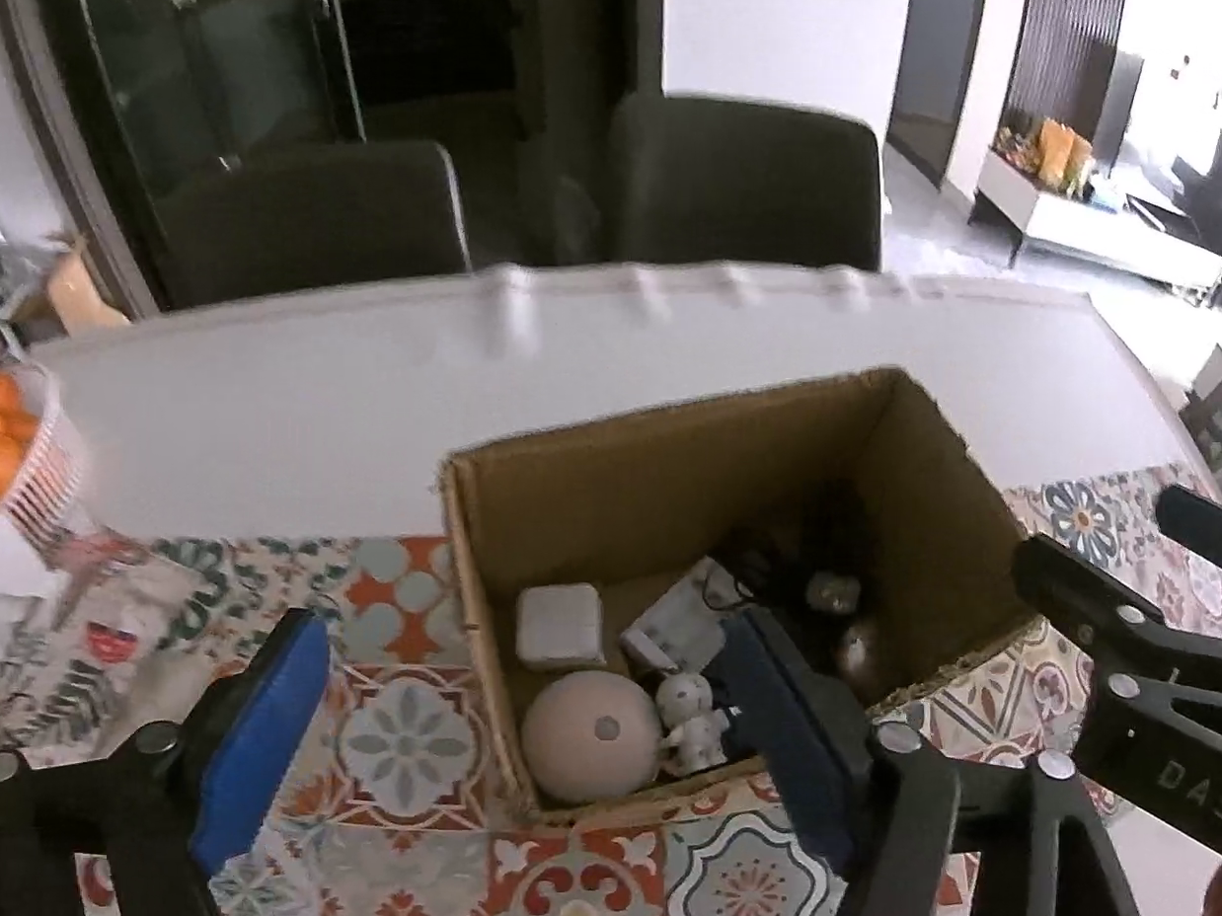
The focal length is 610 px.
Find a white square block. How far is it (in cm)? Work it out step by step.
Pixel: (559, 626)
Opposite edges: (515, 630), (602, 624)
Size in the image = √((602 − 515)² + (630 − 624)²) = 87 px
Physical size ≈ 4.6 cm
Distance from the camera = focal length × physical size / size in the image = 610 × 4.6 / 87 = 32.3 cm
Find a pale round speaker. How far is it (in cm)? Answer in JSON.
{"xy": [590, 736], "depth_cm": 27.4}
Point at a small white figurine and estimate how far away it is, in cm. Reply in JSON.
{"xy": [689, 720], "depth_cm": 27.9}
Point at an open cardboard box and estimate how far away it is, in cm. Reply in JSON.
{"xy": [692, 458], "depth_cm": 28.2}
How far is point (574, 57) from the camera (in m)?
1.275
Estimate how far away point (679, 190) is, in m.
0.698
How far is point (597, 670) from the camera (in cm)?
32.4
